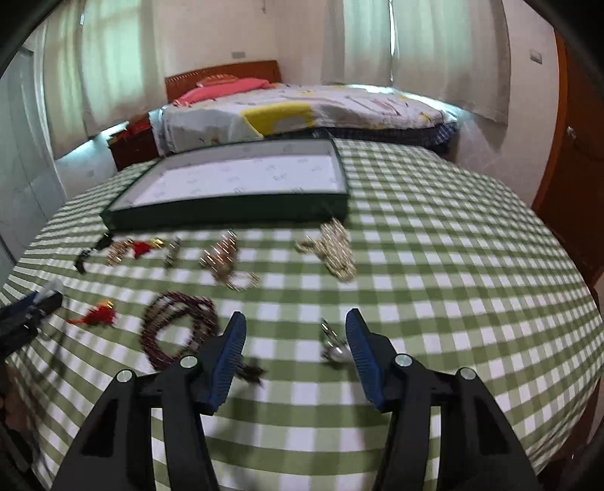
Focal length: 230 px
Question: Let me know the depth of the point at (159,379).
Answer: The depth of the point at (159,379) is 6.2 cm.

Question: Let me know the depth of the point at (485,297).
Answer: The depth of the point at (485,297) is 15.3 cm.

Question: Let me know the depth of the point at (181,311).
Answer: The depth of the point at (181,311) is 16.4 cm.

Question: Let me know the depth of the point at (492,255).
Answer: The depth of the point at (492,255) is 18.9 cm.

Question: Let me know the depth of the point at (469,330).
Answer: The depth of the point at (469,330) is 13.4 cm.

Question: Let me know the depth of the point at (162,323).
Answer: The depth of the point at (162,323) is 15.5 cm.

